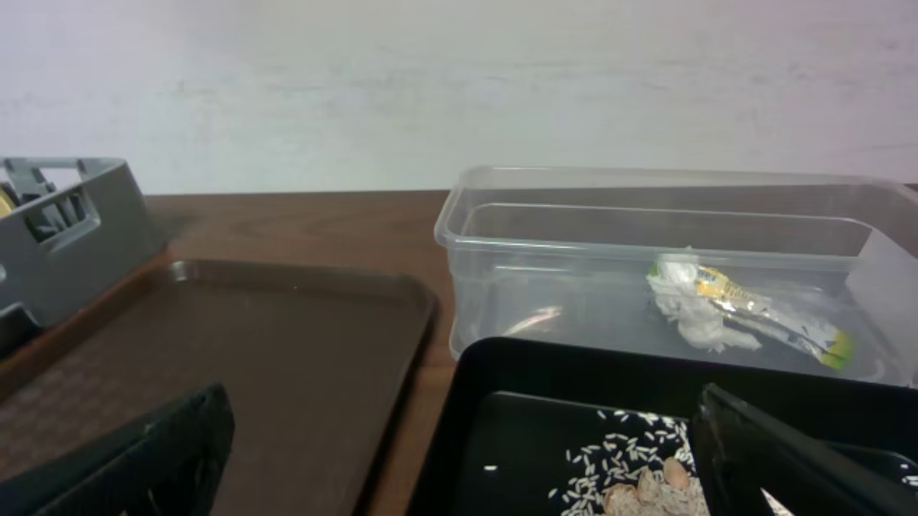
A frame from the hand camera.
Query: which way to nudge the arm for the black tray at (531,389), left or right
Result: right
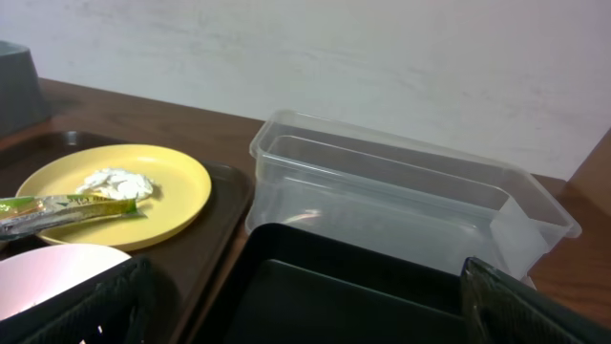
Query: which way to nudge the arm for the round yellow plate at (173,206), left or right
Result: left
